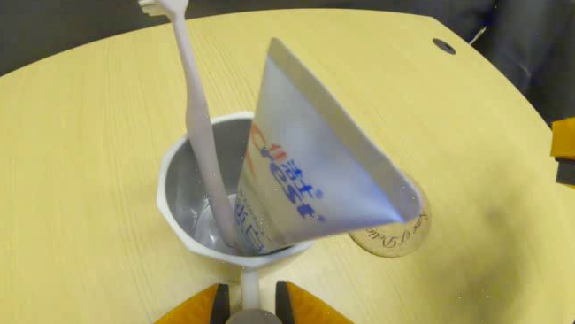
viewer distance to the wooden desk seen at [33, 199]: 0.179 m.
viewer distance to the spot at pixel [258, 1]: 0.457 m.
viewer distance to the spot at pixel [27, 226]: 0.163 m.
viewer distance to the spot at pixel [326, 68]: 0.344 m.
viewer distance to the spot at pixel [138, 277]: 0.166 m.
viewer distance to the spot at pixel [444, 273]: 0.206 m.
